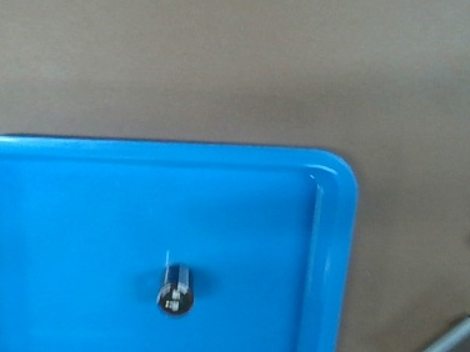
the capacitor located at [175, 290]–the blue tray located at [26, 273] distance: 14.7 cm
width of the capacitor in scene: 2.7 cm
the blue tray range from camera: 44.6 cm
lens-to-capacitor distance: 39.5 cm
